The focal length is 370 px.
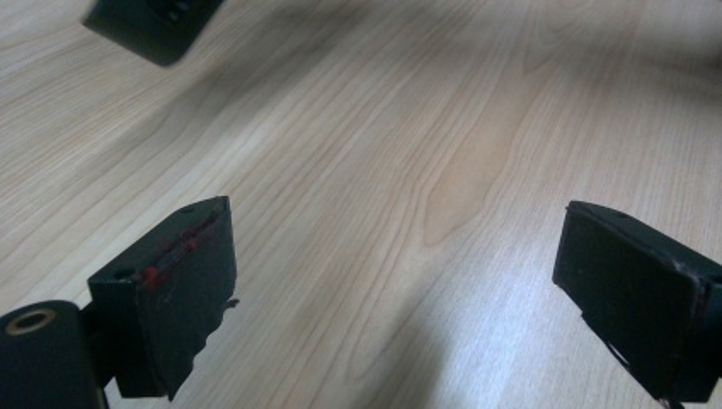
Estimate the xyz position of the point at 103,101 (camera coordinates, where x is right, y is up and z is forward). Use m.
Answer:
(-0.118, 0.047, 0.168)

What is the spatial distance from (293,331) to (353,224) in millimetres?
47

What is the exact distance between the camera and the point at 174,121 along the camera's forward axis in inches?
6.55

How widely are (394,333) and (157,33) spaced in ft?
0.39

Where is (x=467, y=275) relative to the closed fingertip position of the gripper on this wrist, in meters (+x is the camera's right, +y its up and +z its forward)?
(0.032, -0.021, 0.032)

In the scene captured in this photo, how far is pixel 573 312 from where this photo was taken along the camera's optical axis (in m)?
0.14

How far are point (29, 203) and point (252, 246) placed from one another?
0.09m

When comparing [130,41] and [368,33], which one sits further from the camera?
[368,33]

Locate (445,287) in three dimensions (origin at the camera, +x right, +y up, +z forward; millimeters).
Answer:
(33, -32, 141)

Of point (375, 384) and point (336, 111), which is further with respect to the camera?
point (336, 111)

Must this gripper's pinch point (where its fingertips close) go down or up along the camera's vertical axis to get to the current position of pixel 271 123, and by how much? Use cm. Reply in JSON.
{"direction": "up", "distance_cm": 4.4}

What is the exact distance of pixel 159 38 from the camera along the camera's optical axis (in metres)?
0.10

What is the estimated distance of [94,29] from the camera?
9.9 cm

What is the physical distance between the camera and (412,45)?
0.21 m

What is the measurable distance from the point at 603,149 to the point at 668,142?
0.129 feet

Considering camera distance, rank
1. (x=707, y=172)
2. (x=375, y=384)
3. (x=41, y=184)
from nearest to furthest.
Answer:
(x=375, y=384) < (x=41, y=184) < (x=707, y=172)

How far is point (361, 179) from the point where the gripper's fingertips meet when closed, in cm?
5.3

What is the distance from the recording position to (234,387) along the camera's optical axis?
0.386 ft

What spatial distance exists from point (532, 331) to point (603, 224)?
0.245ft

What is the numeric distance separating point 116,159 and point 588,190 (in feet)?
0.69

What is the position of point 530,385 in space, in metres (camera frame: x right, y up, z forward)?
(0.059, -0.063, 0.127)

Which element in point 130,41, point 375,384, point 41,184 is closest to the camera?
point 130,41

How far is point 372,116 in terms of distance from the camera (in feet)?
0.59

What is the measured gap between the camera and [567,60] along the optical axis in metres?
0.22

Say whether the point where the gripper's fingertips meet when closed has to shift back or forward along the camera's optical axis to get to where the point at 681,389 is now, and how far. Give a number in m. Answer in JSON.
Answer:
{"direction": "back", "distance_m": 0.050}

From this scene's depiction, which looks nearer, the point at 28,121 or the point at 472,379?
the point at 472,379

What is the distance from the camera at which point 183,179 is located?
15.2cm
